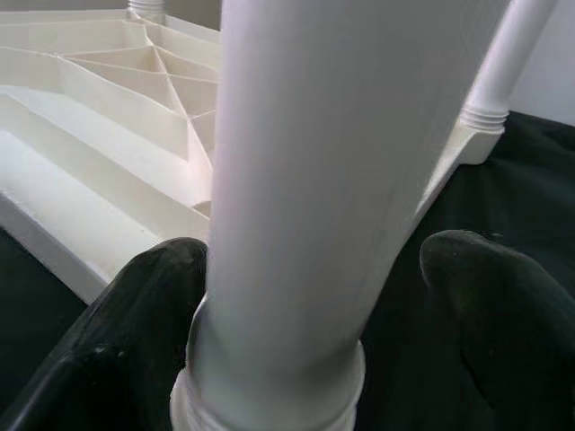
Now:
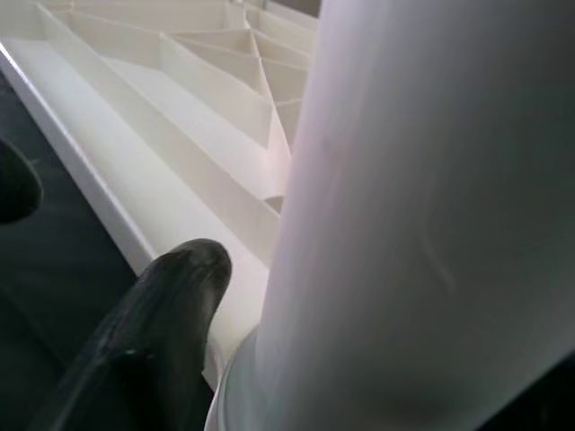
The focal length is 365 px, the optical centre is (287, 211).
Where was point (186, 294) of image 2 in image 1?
on the gripper
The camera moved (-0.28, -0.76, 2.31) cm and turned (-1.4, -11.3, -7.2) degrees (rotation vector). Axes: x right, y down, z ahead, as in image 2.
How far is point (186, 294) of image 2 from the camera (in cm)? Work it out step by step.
Same point in image 1: it moves with the camera, so can't triangulate
Depth ≈ 7.1 cm
